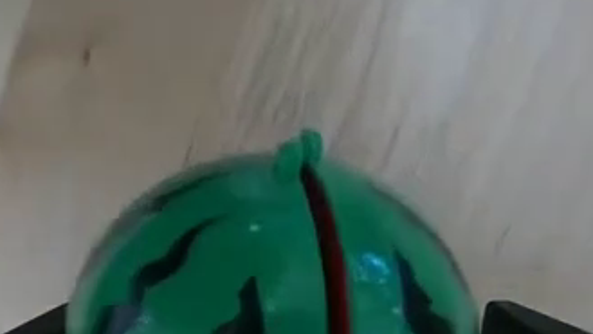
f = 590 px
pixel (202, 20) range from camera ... 13.2 cm
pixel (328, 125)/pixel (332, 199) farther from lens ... pixel (328, 125)
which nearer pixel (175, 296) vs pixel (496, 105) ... pixel (175, 296)
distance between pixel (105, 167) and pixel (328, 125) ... 5.1 cm
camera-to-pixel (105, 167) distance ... 12.9 cm
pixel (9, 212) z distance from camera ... 12.8 cm
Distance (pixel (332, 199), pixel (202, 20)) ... 7.1 cm
